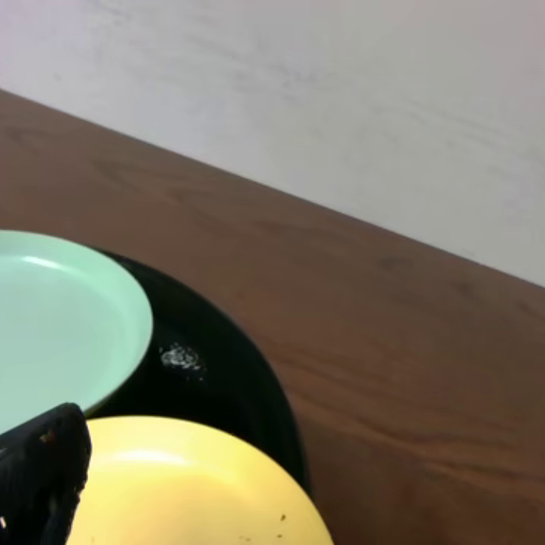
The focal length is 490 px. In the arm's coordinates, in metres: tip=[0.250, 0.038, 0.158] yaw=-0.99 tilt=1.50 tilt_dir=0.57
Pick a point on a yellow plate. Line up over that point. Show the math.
Yellow plate: pixel (185, 486)
Going straight down, the gripper lands: below the picture
Gap right in the picture ≈ -0.034 m
Gap up in the picture ≈ 0.095 m
Picture right, in the arm's axes = (cos(yaw), sin(yaw)) = (cos(-0.99), sin(-0.99)) = (0.549, -0.836)
Picture up, in the arm's axes = (-sin(yaw), cos(yaw)) = (0.836, 0.549)
Move = gap right * picture right + gap up * picture up = -0.034 * (0.549, -0.836) + 0.095 * (0.836, 0.549) = (0.061, 0.081) m
New position = tip + move = (0.250, 0.038) + (0.061, 0.081) = (0.311, 0.119) m
Distance to move = sqrt(0.061^2 + 0.081^2) = 0.101 m
Lined up to begin with (within 0.02 m)? 0.101 >= 0.02, so no
